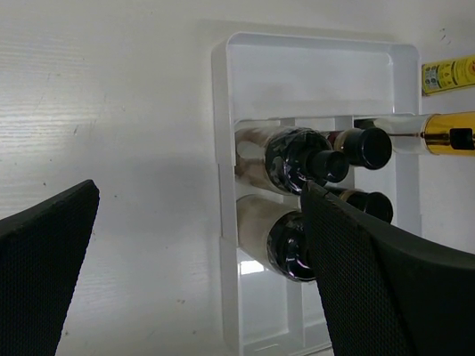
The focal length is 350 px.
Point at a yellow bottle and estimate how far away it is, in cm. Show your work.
Location: (449, 75)
Edges: (456, 59), (462, 87)
Apparent size = √((462 − 456)² + (87 − 59)²) = 29 px
Real size ≈ 3.4 cm
Depth = focal length × real size ÷ apparent size = 350 × 3.4 ÷ 29 = 41.0 cm
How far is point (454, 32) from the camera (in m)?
0.52
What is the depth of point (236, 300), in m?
0.36
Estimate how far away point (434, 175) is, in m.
0.51
